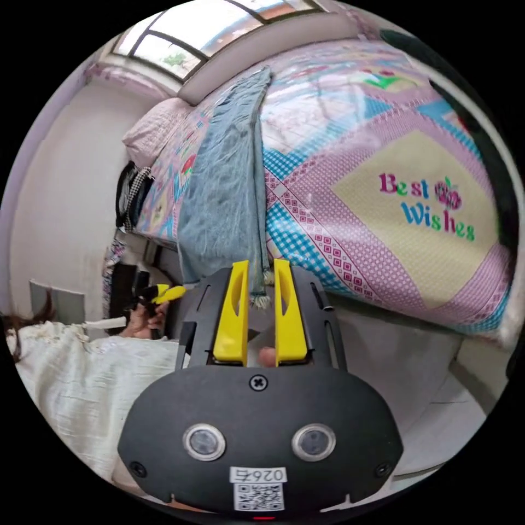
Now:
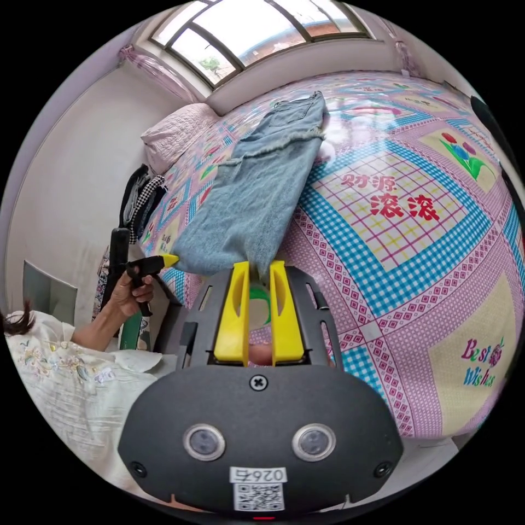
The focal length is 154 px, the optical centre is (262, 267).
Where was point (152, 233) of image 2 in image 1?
[147, 214]
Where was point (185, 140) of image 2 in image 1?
[163, 134]
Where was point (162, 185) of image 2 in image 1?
[149, 175]
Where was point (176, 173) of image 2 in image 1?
[160, 164]
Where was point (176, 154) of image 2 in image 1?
[157, 148]
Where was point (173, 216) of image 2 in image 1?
[161, 192]
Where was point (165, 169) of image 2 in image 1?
[150, 164]
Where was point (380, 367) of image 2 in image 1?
[293, 211]
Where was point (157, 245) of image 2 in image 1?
[151, 219]
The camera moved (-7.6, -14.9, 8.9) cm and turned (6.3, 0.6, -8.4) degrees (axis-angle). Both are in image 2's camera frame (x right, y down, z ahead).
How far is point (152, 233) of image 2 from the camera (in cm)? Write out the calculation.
Same point in image 1: (147, 214)
Lens distortion: too large to triangulate
Depth by eye ≈ 64.7 cm
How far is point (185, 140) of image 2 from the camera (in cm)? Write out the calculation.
Same point in image 1: (163, 134)
Lens distortion: too large to triangulate
Depth by eye ≈ 125.0 cm
